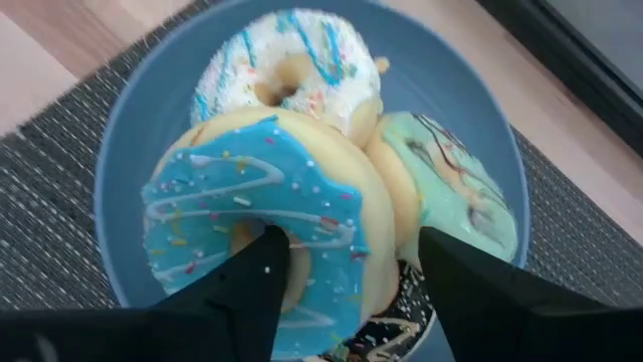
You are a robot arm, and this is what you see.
Question: Work out how far the blue-iced donut at column 217, row 205 is from the camera's viewpoint. Round it. Use a full sentence.
Answer: The blue-iced donut at column 217, row 205 sits 4 inches from the camera.

Question: How much further away from here is point column 420, row 81 than the blue plate at column 119, row 191? Round it. Use a full sentence.
Answer: Measured from the camera, point column 420, row 81 sits behind the blue plate at column 119, row 191 by 2 inches.

Question: distance from the blue-iced donut at column 217, row 205 to the blue plate at column 119, row 191? Round it. Use a full sentence.
Answer: The distance from the blue-iced donut at column 217, row 205 to the blue plate at column 119, row 191 is 2 inches.

Question: Estimate depth: point column 568, row 268. Round it. Use a full sentence.
Answer: From where the picture was taken, point column 568, row 268 is about 8 inches away.

Question: I'd like the distance from the camera to point column 368, row 19. Round it. Use a full sentence.
Answer: Looking through the camera, point column 368, row 19 is about 7 inches away.

Question: which is deeper point column 371, row 208 or point column 590, row 172
Use a full sentence.
Answer: Of point column 371, row 208 and point column 590, row 172, the one with the larger depth is point column 590, row 172.

Question: how far point column 368, row 19 from point column 624, row 15
Round it. Use a full sentence.
Answer: The straight-line distance between point column 368, row 19 and point column 624, row 15 is 9 inches.

